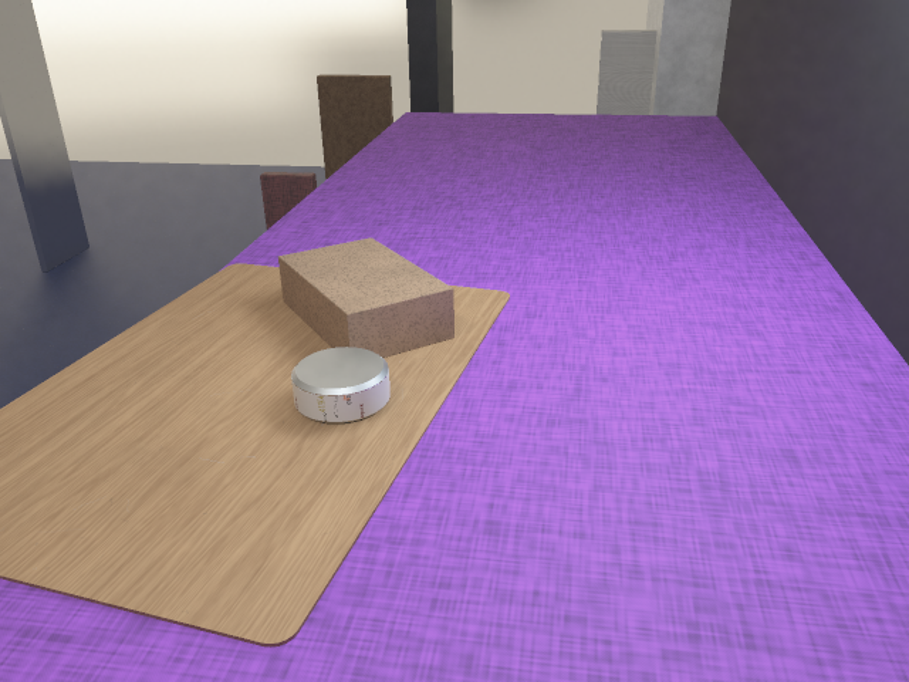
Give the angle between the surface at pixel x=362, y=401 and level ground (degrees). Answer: approximately 90°
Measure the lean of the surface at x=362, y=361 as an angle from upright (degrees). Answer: approximately 90°
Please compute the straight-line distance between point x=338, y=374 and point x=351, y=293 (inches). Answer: approximately 5 inches
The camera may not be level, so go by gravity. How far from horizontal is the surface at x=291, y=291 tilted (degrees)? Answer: approximately 90°
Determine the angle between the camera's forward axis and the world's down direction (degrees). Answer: approximately 64°
